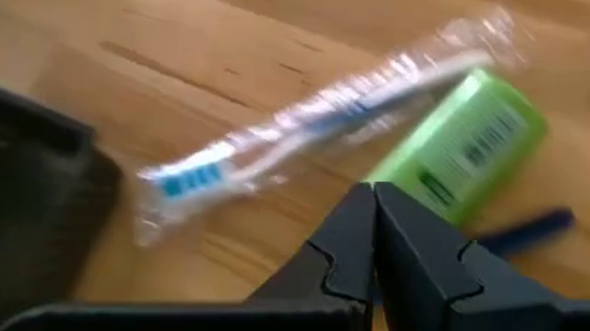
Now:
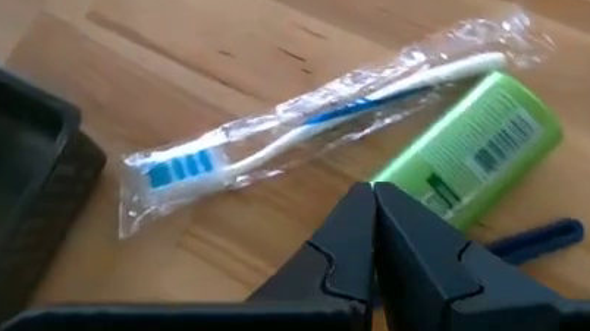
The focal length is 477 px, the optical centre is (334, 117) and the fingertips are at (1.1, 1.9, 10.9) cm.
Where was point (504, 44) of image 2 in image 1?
[488, 45]
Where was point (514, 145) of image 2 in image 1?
[501, 141]
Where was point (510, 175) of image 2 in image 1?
[499, 169]
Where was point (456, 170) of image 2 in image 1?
[447, 167]
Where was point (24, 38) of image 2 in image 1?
[46, 70]
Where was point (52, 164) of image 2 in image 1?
[71, 180]
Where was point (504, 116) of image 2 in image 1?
[490, 113]
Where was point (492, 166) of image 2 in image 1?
[481, 161]
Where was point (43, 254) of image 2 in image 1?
[71, 264]
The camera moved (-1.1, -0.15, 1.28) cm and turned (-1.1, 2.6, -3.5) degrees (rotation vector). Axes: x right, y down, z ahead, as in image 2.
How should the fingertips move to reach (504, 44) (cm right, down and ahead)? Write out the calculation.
In image 1: (488, 45)
Lens distortion: small
Corrected for the turn = (488, 45) rotated by (1.1, -2.6, 3.5) degrees = (469, 45)
Disparity in x = 469 - 504 = -35 px
Pixels from centre = 469 - 334 = 135 px
Depth = (focal length * move right - pixels from centre * move ahead) / disparity = (477 * (-1.1) - 135 * 1.28) / (-35) = (-524.7 - 172.8) / (-35) = -697.5 / (-35) = 19.9 cm
Right of the camera = (x - centre x) * depth / focal length = (504 - 334) * 19.9 / 477 = 7.1 cm
Down from the camera = (y - centre y) * depth / focal length = (44 - 117) * 19.9 / 477 = -3.0 cm
Offset = (right, down, depth) - fingertips = (7.1, -3.0, 19.9) - (1.1, 1.9, 10.9) = (6.0, -4.9, 9.0) cm
Would closing now pinch that exact spot? no
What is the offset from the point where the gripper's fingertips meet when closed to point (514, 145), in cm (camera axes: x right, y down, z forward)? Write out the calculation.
In image 1: (501, 141)
Lens distortion: small
Corrected for the turn = (501, 141) rotated by (1.1, -2.6, 3.5) degrees = (475, 141)
Disparity in x = 475 - 514 = -39 px
Pixels from centre = 475 - 334 = 141 px
Depth = (focal length * move right - pixels from centre * move ahead) / disparity = (477 * (-1.1) - 141 * 1.28) / (-39) = (-524.7 - 180.48) / (-39) = -705.18 / (-39) = 18.1 cm
Right of the camera = (x - centre x) * depth / focal length = (514 - 334) * 18.1 / 477 = 6.8 cm
Down from the camera = (y - centre y) * depth / focal length = (145 - 117) * 18.1 / 477 = 1.1 cm
Offset = (right, down, depth) - fingertips = (6.8, 1.1, 18.1) - (1.1, 1.9, 10.9) = (5.7, -0.8, 7.2) cm
Would closing now pinch that exact spot? no
